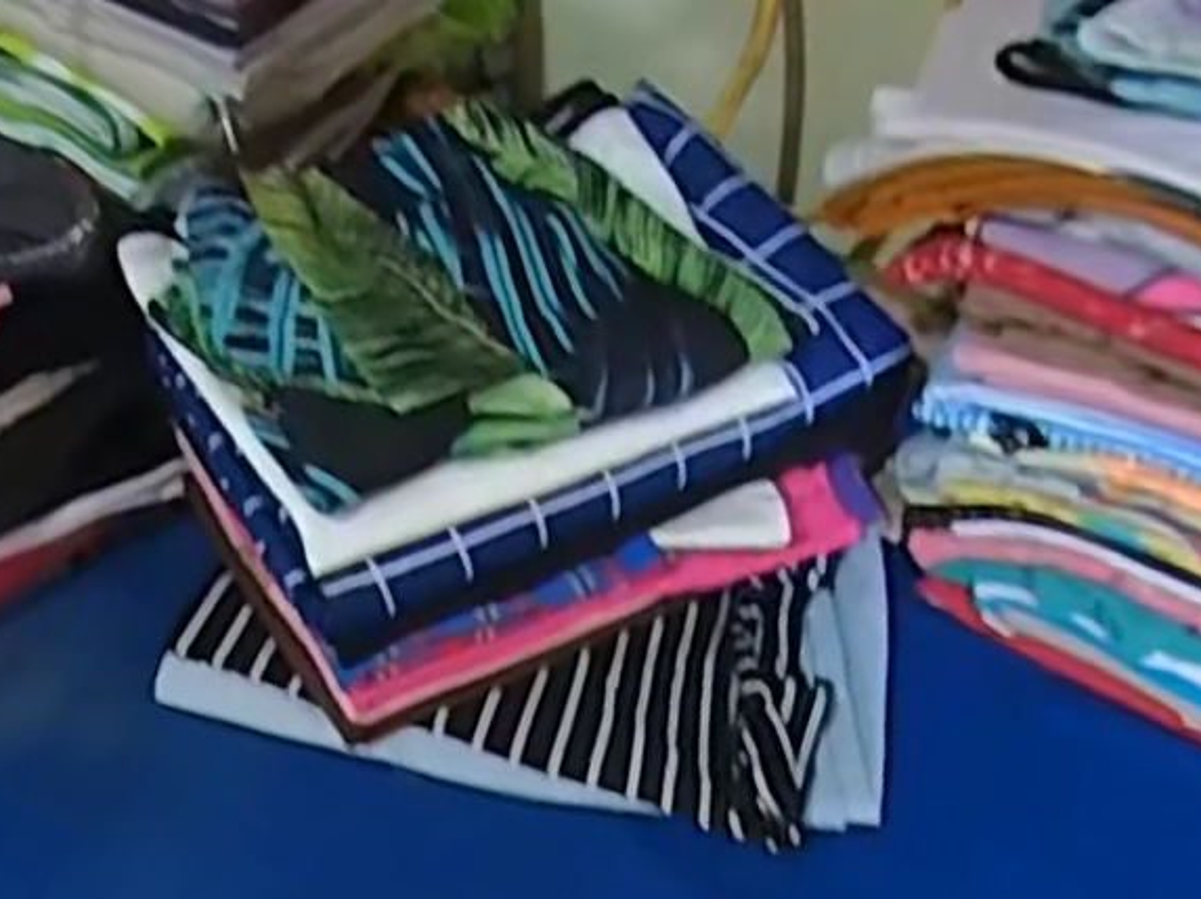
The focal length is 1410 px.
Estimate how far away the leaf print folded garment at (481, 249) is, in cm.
63.3
